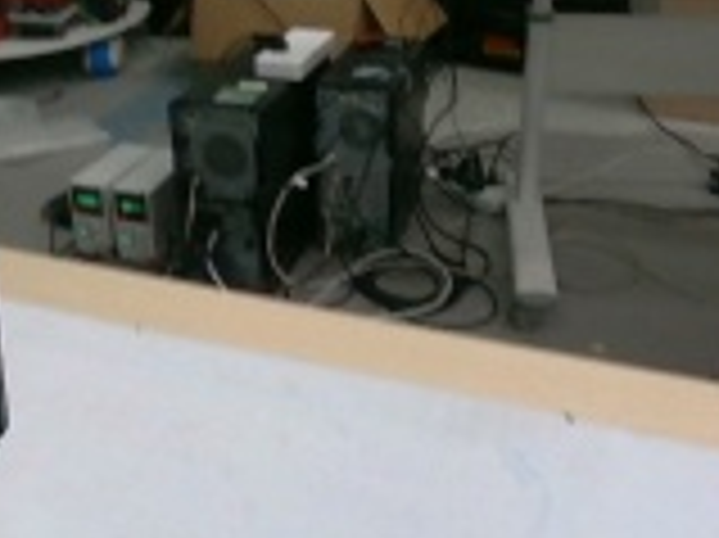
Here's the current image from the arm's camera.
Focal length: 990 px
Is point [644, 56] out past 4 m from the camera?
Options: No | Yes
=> No
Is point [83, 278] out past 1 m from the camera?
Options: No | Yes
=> No
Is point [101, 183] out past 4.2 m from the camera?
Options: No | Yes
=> No
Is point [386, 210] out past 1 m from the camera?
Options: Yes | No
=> Yes
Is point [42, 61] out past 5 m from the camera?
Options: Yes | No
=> No
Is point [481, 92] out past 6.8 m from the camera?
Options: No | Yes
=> No
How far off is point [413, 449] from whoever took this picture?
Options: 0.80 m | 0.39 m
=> 0.39 m
